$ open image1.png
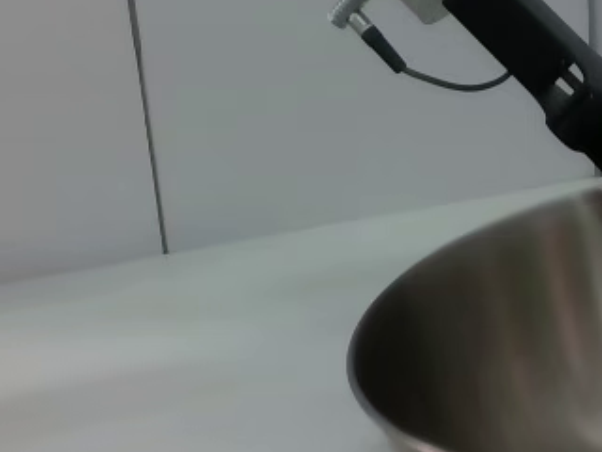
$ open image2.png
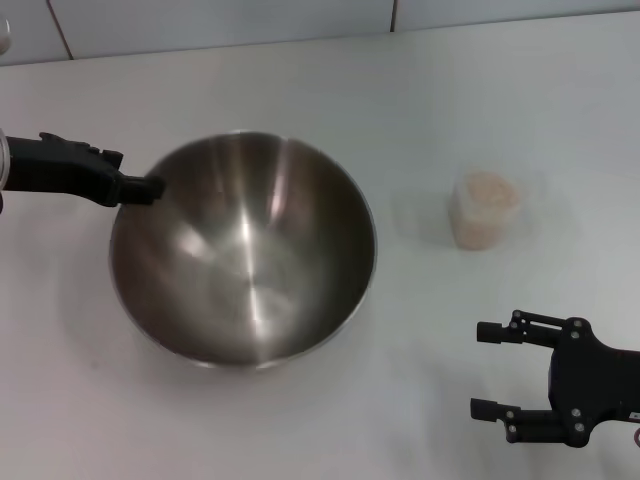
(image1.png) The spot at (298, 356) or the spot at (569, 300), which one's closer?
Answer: The spot at (569, 300) is in front.
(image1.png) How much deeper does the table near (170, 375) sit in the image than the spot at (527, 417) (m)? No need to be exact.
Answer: It's 0.19 meters deeper.
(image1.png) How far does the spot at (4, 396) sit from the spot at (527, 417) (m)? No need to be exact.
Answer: ~0.31 meters
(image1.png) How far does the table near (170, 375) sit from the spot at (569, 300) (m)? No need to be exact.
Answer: Approximately 0.25 meters.
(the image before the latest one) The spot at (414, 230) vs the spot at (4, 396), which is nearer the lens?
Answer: The spot at (4, 396), by the look of it.
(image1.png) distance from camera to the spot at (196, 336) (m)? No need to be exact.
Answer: Estimated at 0.69 meters.
